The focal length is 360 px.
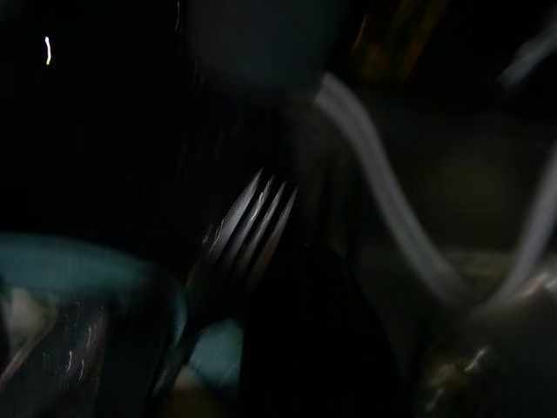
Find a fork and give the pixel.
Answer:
(248,232)

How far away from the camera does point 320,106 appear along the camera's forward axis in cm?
27.8
